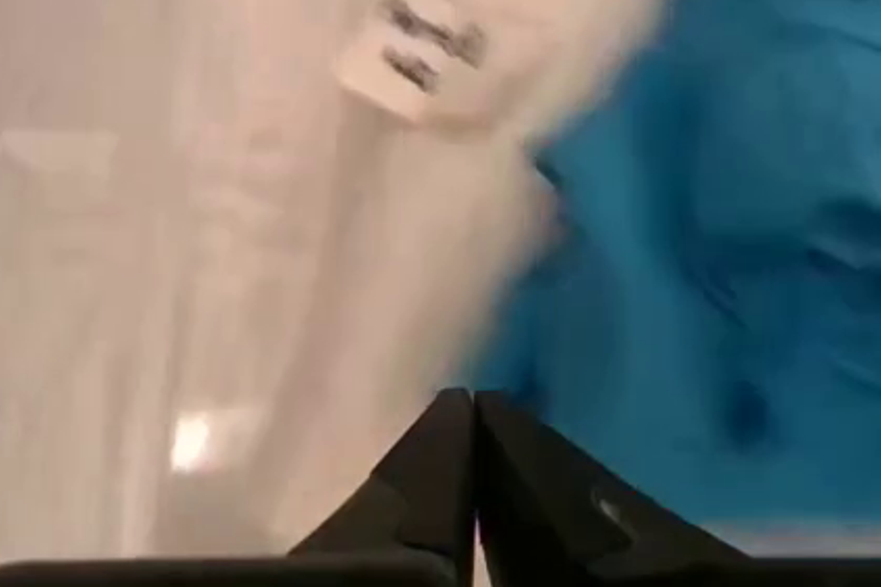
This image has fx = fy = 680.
(1) closest to cam between the blue fabric and the white tag at [437, 57]?
Solution: blue fabric
(2) Test: the white tag at [437, 57] width greater than 9.9 cm?
Solution: No.
